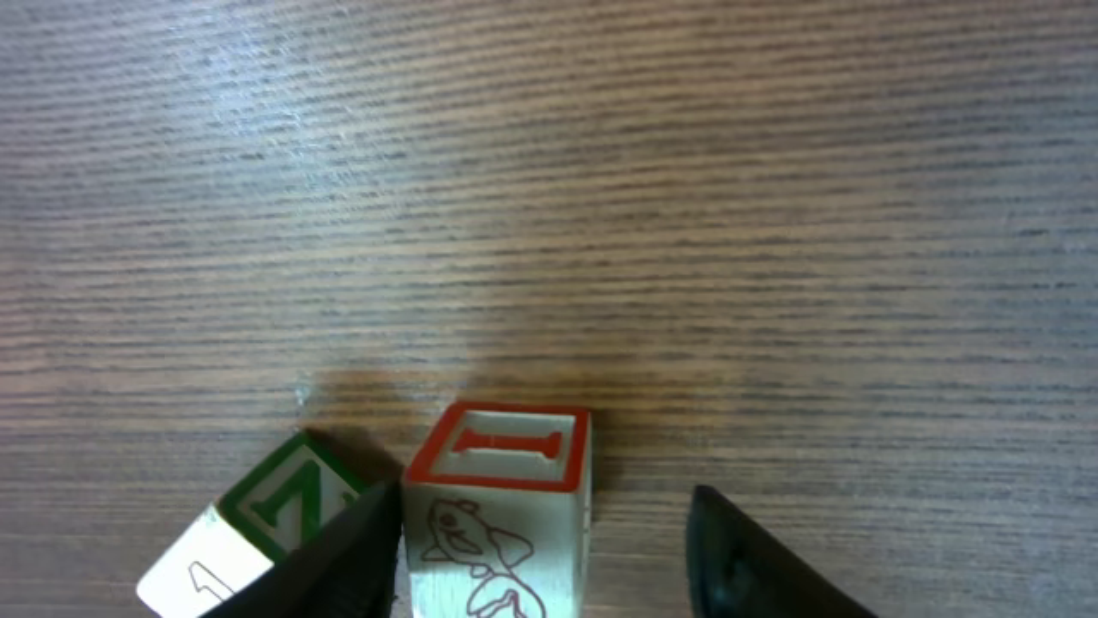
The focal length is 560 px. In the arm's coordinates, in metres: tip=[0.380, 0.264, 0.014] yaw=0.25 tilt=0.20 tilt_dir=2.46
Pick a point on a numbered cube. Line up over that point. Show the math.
Numbered cube: at (498, 474)
Going straight down, the gripper lands at: (542, 511)
Error right in the picture ≈ -0.007 m
Error up in the picture ≈ 0.008 m
Picture right, in the arm's axes = (cos(yaw), sin(yaw)) = (cos(0.25), sin(0.25)) = (0.969, 0.247)
Picture up, in the arm's axes = (-sin(yaw), cos(yaw)) = (-0.247, 0.969)
Move = error right · picture right + error up · picture up = -0.007 · (0.969, 0.247) + 0.008 · (-0.247, 0.969) = (-0.009, 0.006) m
Goal = tip + move = (0.380, 0.264) + (-0.009, 0.006) = (0.371, 0.270) m
Length of the move = √((-0.009)² + 0.006²) = 0.011 m
Lined up already (within 0.02 m)? 0.011 < 0.02, so yes
